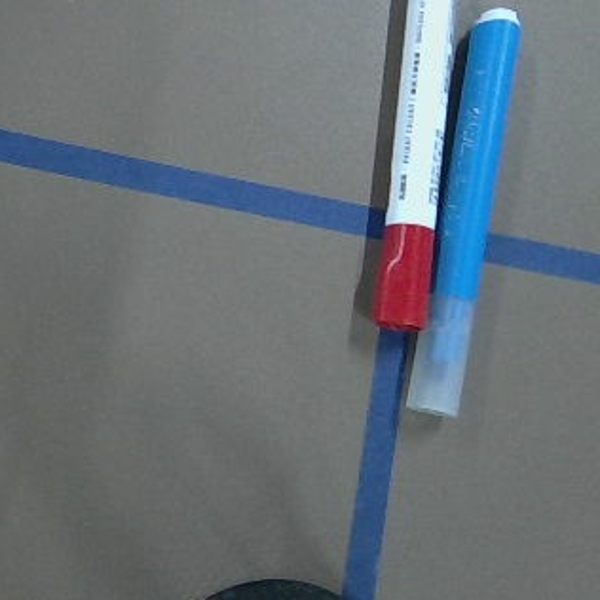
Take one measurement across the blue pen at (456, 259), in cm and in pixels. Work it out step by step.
True size ≈ 13.3 cm
Edges: (431, 411), (499, 8)
Size in the image = √((499 - 431)² + (411 - 8)²) = 409 px
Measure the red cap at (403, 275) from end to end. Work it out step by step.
True size ≈ 3.2 cm
Edges: (399, 329), (408, 225)
Size in the image = √((408 - 399)² + (329 - 225)²) = 104 px
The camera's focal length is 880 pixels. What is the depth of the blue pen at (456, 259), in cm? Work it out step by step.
Depth = focal length × true size / size in the image = 880 × 13.3 / 409 = 28.6 cm
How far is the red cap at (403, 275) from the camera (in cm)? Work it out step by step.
Depth = focal length × true size / size in the image = 880 × 3.2 / 104 = 27.1 cm
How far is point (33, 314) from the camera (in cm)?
26.3
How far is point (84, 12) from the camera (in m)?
0.281
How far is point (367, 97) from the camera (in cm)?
28.8
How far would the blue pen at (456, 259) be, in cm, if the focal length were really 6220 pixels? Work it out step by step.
Depth = focal length × true size / size in the image = 6220 × 13.3 / 409 = 202.3 cm
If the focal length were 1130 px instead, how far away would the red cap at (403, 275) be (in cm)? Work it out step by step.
Depth = focal length × true size / size in the image = 1130 × 3.2 / 104 = 34.8 cm
